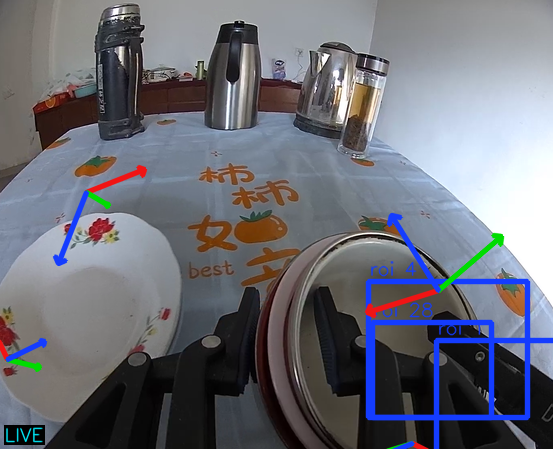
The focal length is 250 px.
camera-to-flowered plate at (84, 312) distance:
14 cm.
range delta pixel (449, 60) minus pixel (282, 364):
115 cm.
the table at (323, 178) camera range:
37 cm.
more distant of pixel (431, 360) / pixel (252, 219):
Pixel (252, 219).
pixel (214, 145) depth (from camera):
44 cm.
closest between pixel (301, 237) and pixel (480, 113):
Pixel (301, 237).
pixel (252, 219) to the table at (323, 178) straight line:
15 cm.
